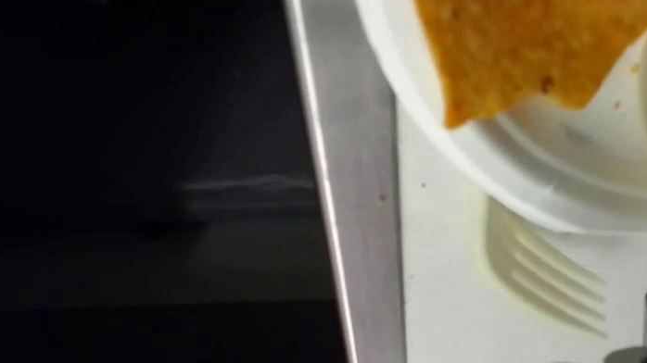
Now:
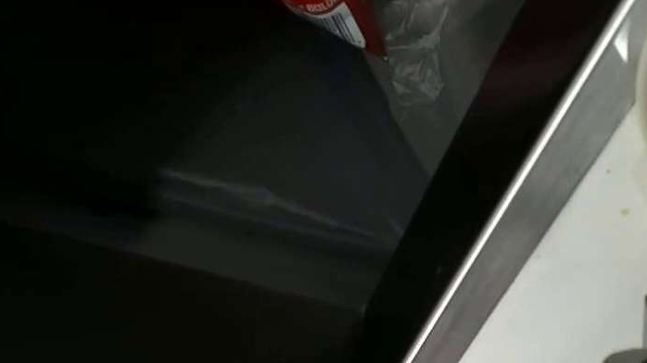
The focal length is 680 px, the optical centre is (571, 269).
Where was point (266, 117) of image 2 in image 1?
[258, 98]
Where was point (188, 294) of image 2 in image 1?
[190, 332]
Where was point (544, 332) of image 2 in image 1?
[476, 331]
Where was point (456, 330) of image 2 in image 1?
[381, 351]
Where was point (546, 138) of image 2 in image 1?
[326, 180]
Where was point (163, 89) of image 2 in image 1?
[158, 103]
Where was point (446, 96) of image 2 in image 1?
hidden
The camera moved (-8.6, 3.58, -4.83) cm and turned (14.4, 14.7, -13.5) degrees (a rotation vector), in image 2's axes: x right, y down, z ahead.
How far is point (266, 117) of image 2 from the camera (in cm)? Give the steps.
Same point in image 1: (258, 98)
Lens distortion: small
Corrected for the turn = (258, 98) rotated by (-14.4, -14.7, 13.5) degrees = (74, 162)
Shift in x = 74 - 266 = -192 px
Pixels from centre = 74 - 571 = -497 px
Depth = (focal length * move right - pixels from centre * move ahead) / shift = (680 * (-8.6) - (-497) * (-4.83)) / (-192) = (-5848 - 2400.51) / (-192) = -8248.51 / (-192) = 43.0 cm
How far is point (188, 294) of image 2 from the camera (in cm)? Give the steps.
Same point in image 1: (190, 332)
Lens distortion: small
Corrected for the turn = (190, 332) rotated by (-14.4, -14.7, 13.5) degrees = (-139, 403)
Shift in x = -139 - 188 = -327 px
Pixels from centre = -139 - 571 = -710 px
Depth = (focal length * move right - pixels from centre * move ahead) / shift = (680 * (-8.6) - (-710) * (-4.83)) / (-327) = (-5848 - 3429.3) / (-327) = -9277.3 / (-327) = 28.4 cm
